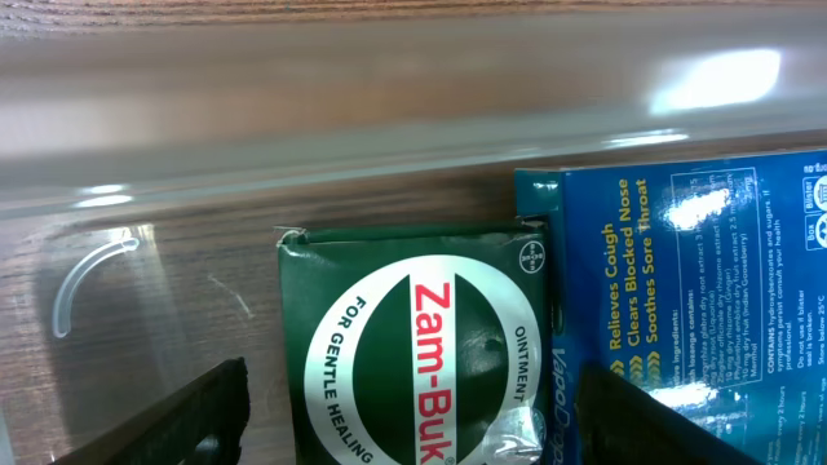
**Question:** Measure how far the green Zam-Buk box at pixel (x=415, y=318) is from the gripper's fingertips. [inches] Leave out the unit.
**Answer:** 0.6

